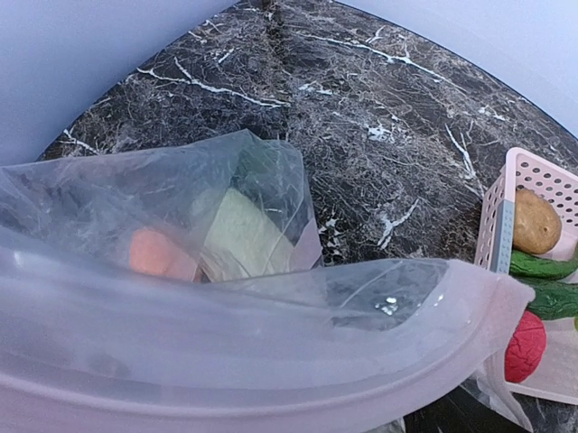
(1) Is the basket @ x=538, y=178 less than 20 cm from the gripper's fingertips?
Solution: Nope.
